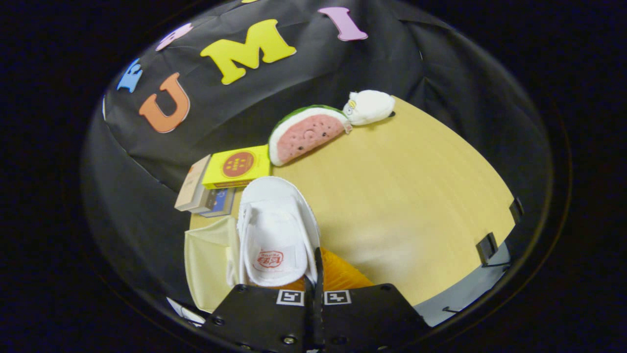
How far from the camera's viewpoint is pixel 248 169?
0.50 meters

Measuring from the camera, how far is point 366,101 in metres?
0.46

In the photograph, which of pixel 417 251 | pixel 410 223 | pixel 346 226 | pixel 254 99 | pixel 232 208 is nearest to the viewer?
pixel 417 251

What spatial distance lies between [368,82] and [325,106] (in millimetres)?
407

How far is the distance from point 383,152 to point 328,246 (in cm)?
34.4

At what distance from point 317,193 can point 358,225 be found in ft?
0.52

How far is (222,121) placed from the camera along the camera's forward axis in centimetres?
59.2

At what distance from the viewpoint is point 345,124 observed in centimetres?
50.9

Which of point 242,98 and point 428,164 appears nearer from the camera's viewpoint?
point 428,164

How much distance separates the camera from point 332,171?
470mm

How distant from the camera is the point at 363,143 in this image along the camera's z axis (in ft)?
1.63

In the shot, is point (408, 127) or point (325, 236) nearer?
point (325, 236)

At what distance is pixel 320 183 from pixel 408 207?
0.25 metres

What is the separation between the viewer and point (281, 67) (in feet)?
1.63

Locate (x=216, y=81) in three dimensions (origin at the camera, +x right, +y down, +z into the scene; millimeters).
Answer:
(-442, -488, 438)

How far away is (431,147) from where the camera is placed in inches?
15.45

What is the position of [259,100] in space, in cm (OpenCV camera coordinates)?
(-26.3, -39.8, 58.7)
